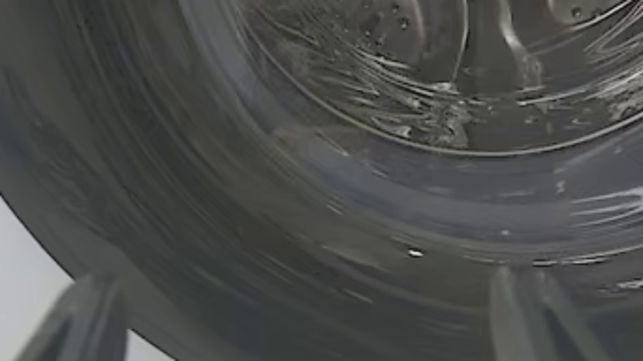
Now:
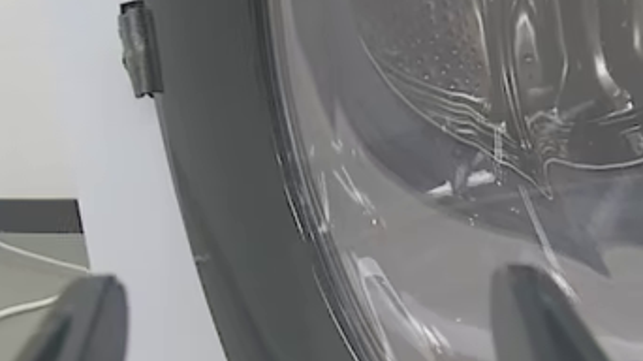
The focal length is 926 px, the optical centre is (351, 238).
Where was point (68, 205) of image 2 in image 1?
out of view
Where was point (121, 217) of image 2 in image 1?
out of view
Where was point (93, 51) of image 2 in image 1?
out of view
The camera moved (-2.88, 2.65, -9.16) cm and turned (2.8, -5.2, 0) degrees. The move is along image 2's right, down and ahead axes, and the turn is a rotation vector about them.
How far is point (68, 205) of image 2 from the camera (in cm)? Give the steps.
Match in image 1: out of view, so can't triangulate
Depth by eye ≈ 124.2 cm
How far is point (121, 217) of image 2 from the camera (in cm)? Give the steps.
Match in image 1: out of view, so can't triangulate
Depth by eye ≈ 54.4 cm
